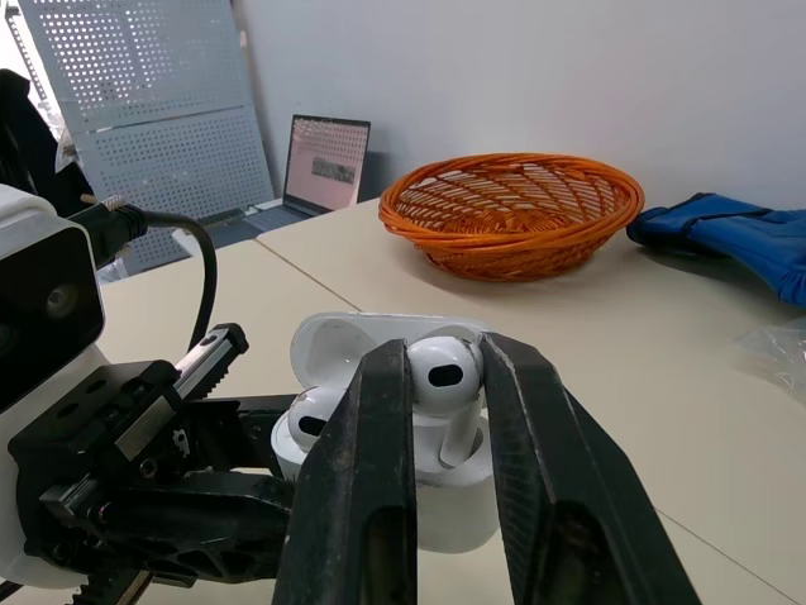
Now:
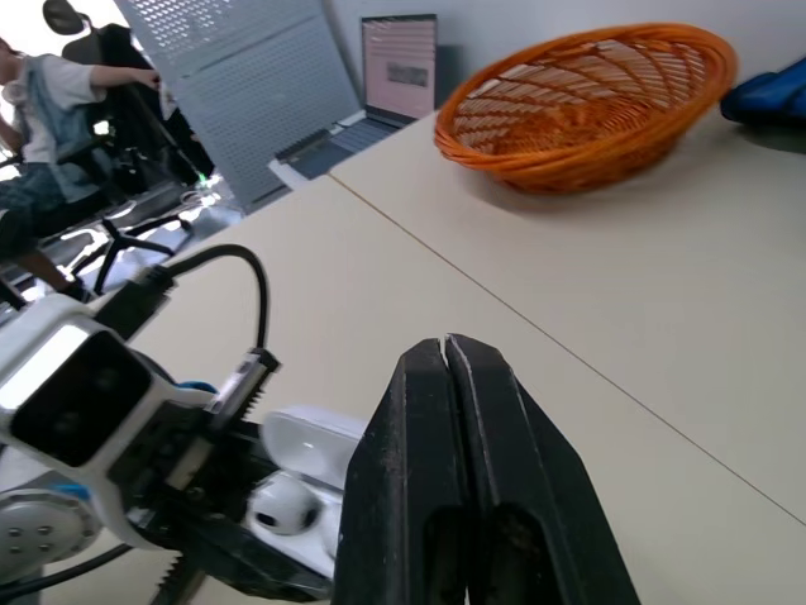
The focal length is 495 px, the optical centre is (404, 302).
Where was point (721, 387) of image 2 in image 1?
[671, 459]
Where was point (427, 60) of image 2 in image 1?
[355, 160]
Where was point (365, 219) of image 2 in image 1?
[295, 283]
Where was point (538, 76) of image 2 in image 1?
[470, 182]
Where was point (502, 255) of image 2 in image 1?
hidden
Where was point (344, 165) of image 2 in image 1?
[271, 233]
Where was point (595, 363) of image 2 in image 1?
hidden
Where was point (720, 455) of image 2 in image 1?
[683, 523]
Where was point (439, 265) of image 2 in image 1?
hidden
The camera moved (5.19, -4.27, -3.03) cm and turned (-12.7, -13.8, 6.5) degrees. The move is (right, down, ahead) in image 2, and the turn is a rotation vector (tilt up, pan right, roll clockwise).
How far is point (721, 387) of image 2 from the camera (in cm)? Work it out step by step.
Same point in image 1: (671, 459)
Lens distortion: small
With the camera's turn undone = (671, 459) rotated by (12.7, 13.8, -6.5) degrees = (848, 319)
Parallax in x = 848 − 721 = 127 px
Pixels from centre = 848 − 404 = 444 px
Depth = (focal length × move right − pixels from centre × move ahead) / parallax = (495 × 5.19 − 444 × (-3.03)) / 127 = (2569.05 − (-1345.32)) / 127 = 3914.37 / 127 = 30.8 cm
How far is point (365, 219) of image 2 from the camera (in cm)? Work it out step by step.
Same point in image 1: (295, 283)
Lens distortion: small
With the camera's turn undone = (295, 283) rotated by (12.7, 13.8, -6.5) degrees = (407, 178)
Parallax in x = 407 − 365 = 42 px
Pixels from centre = 407 − 404 = 3 px
Depth = (focal length × move right − pixels from centre × move ahead) / parallax = (495 × 5.19 − 3 × (-3.03)) / 42 = (2569.05 − (-9.09)) / 42 = 2578.14 / 42 = 61.4 cm
